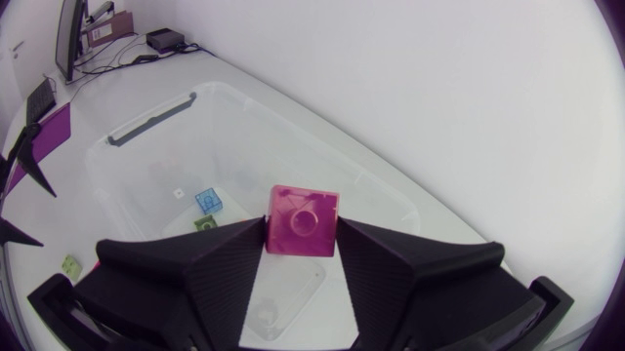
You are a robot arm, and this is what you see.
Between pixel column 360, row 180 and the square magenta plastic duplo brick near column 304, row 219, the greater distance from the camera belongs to pixel column 360, row 180.
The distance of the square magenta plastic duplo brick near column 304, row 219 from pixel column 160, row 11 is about 54.8 in.
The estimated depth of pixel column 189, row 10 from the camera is 26.4 in.
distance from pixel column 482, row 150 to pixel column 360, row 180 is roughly 13.1 in
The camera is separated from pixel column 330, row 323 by 9.5 in.
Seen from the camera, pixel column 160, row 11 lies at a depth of 32.5 in.
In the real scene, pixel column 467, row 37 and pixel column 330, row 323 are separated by 19.5 in, point to point.
